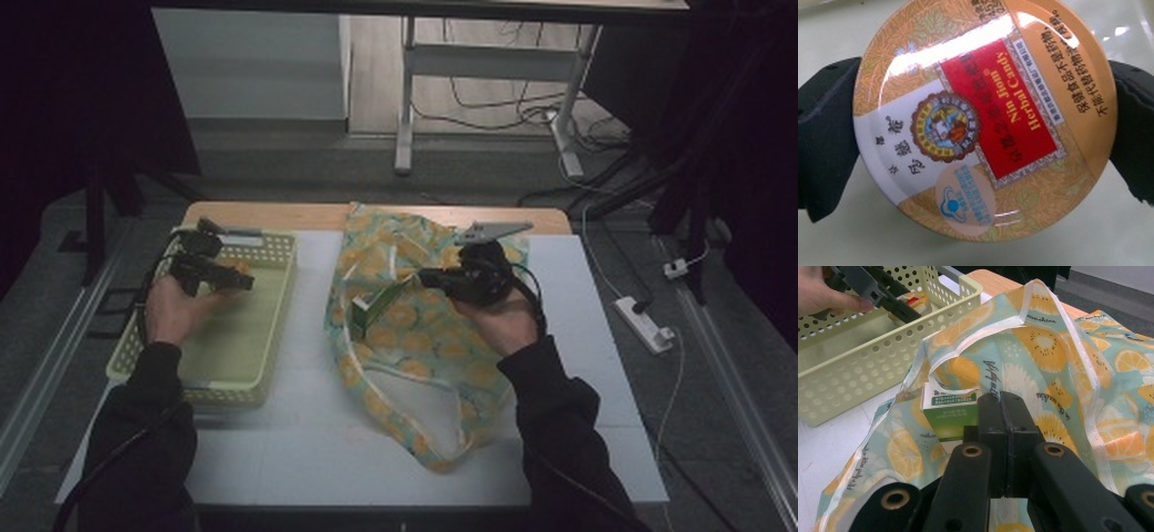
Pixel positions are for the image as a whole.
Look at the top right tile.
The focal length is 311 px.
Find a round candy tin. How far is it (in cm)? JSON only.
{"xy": [980, 107], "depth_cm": 8.2}
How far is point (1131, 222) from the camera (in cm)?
13.3
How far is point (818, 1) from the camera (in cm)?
13.2
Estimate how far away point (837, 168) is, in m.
0.08
